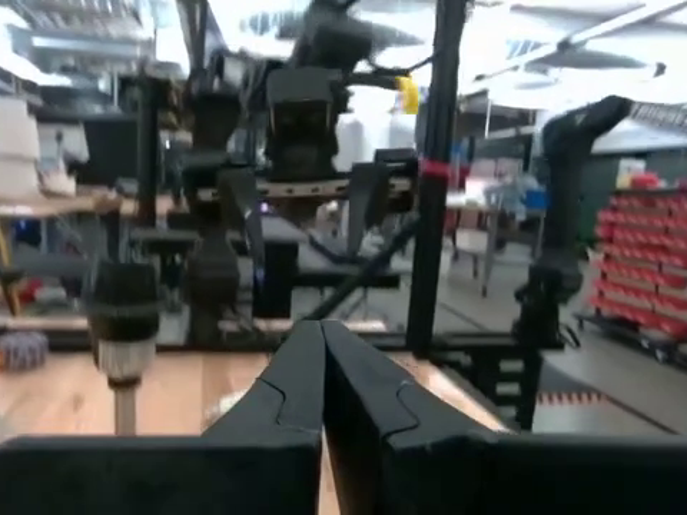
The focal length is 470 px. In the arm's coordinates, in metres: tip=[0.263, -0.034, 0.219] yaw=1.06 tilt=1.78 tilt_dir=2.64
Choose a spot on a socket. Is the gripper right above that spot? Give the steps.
Socket: at (125, 332)
Where the gripper would land: below the image
Gap right in the image ≈ -0.093 m
Gap up in the image ≈ 0.127 m
Image right, in the arm's axes = (cos(yaw), sin(yaw)) = (cos(1.06), sin(1.06)) = (0.489, 0.872)
Image up, in the arm's axes = (-sin(yaw), cos(yaw)) = (-0.872, 0.489)
Move = gap right × image right + gap up × image up = -0.093 × (0.489, 0.872) + 0.127 × (-0.872, 0.489) = (-0.156, -0.019) m
Target = tip + move = (0.263, -0.034) + (-0.156, -0.019) = (0.107, -0.053) m
Length of the move = √((-0.156)² + (-0.019)²) = 0.157 m
Lined up (within 0.02 m)? 0.157 ≥ 0.02, so no
